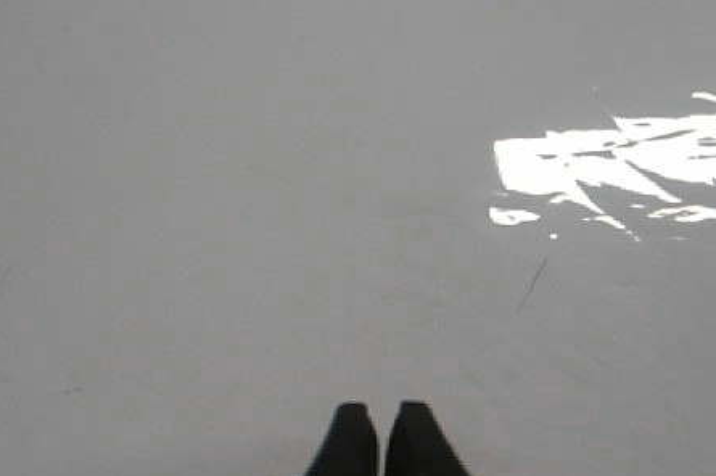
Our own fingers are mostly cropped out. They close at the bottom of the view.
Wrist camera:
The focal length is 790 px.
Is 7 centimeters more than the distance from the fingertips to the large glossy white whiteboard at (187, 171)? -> nope
